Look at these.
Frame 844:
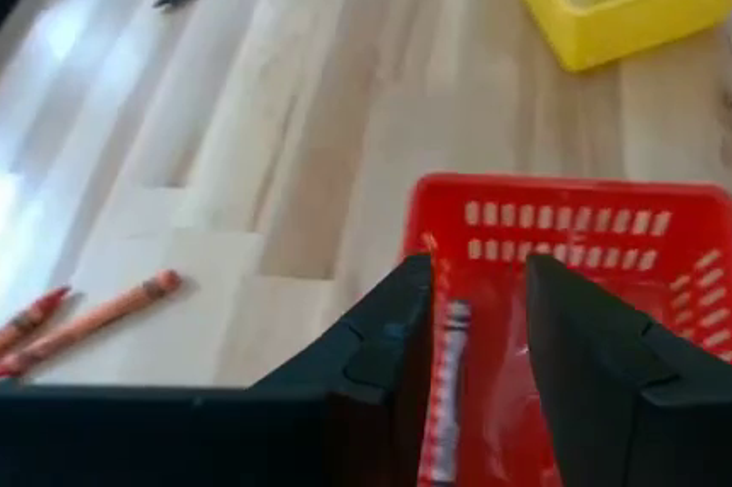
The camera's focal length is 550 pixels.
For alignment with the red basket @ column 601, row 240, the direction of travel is right.
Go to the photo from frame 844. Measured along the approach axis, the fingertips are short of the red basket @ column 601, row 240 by 10 cm.
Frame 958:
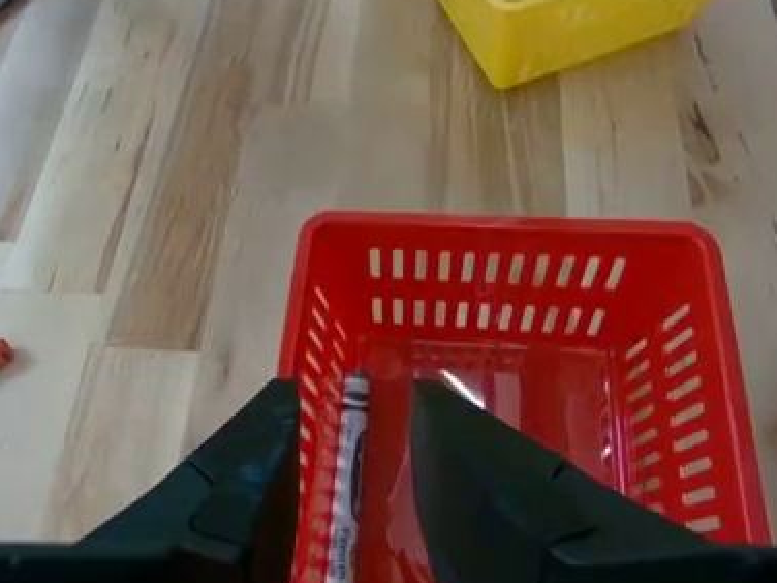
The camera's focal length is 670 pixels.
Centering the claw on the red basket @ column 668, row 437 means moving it 9 cm right and 4 cm down.
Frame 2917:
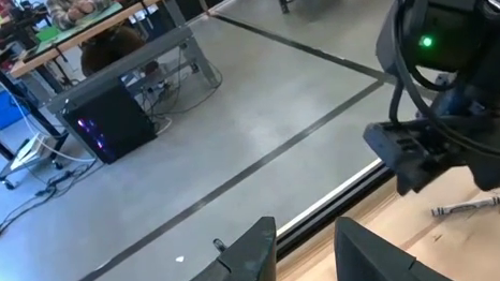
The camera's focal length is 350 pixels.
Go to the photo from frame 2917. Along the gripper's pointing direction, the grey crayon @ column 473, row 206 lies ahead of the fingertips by 28 cm.
